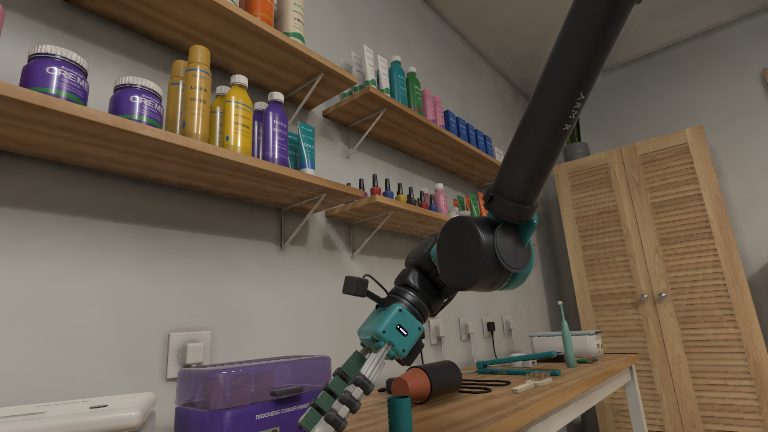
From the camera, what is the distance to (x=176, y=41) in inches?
35.74

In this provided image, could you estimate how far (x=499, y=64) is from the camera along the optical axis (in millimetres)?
2527

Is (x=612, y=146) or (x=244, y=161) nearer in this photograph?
(x=244, y=161)

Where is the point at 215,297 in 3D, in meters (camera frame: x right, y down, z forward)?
(-0.362, 0.175, 0.888)

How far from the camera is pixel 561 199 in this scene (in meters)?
2.313

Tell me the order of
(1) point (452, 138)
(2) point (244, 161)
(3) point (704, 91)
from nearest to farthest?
(2) point (244, 161) → (1) point (452, 138) → (3) point (704, 91)

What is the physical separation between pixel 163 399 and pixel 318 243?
1.688 ft

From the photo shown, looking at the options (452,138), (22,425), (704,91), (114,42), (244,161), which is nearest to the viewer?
(22,425)

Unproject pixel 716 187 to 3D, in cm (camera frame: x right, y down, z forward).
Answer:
(150.9, -12.9, 187.6)

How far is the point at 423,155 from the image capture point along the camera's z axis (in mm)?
1606

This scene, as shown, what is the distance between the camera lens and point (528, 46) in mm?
2376

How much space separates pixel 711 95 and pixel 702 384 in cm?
153.1

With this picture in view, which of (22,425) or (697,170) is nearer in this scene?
(22,425)

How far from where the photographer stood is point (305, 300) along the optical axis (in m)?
1.070

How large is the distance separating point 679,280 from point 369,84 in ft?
5.645

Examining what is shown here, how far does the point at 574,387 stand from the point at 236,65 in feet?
3.740

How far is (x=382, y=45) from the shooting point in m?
1.623

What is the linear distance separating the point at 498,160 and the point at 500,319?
72.6 centimetres

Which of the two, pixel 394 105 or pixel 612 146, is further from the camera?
pixel 612 146

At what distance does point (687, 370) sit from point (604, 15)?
2.049 m

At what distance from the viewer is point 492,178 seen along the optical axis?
1918mm

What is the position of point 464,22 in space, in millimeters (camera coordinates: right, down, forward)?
(419, -1008, 2154)

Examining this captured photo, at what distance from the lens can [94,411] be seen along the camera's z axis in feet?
1.460
